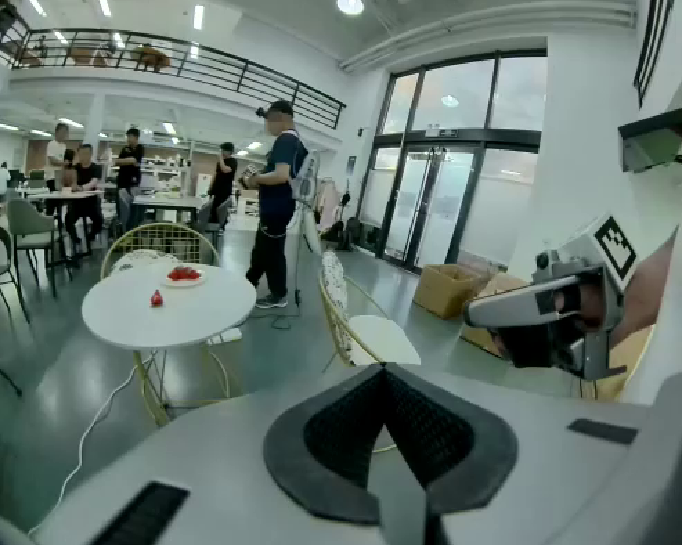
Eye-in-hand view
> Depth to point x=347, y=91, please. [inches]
~176.4 in
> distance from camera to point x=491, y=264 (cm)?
~262.4 cm
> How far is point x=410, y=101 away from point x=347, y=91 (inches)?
~78.0 in
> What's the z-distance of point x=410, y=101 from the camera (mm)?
~3517 mm
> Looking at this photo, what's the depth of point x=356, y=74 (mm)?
~4264 mm
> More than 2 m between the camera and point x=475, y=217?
Yes
